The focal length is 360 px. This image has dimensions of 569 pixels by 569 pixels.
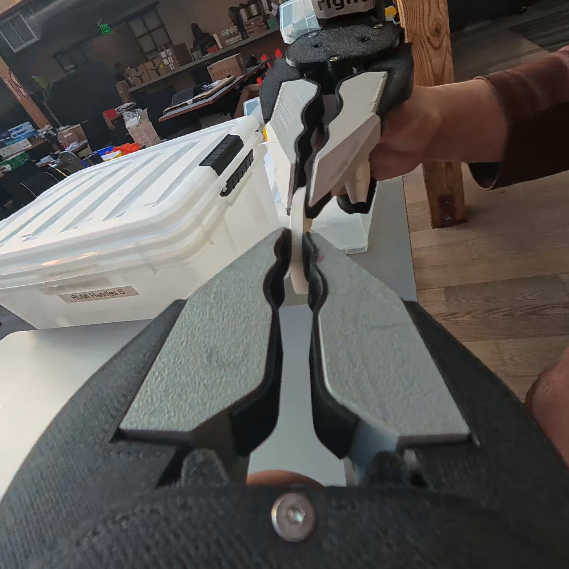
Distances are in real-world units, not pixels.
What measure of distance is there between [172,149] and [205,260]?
335mm

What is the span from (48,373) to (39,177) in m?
3.155

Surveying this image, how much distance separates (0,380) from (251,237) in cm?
47.7

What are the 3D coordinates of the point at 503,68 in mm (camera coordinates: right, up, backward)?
(2277, 2255, -3505)

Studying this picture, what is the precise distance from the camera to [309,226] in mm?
165

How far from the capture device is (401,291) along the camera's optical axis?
71.6cm

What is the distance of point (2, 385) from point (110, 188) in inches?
14.57

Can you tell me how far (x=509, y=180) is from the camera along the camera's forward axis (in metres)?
0.287

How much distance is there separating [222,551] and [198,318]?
51mm

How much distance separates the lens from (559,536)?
0.170ft

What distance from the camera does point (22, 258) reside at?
58.0cm

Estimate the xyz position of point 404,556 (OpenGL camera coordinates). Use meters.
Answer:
(0.016, -0.035, -0.047)

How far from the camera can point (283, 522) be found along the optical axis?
5.3 centimetres

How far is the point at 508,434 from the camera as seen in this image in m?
0.064

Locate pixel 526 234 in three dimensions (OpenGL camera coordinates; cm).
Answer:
(119.6, 25.6, -170.7)

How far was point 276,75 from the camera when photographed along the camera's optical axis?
0.724 feet

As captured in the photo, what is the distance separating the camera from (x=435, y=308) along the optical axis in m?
1.582
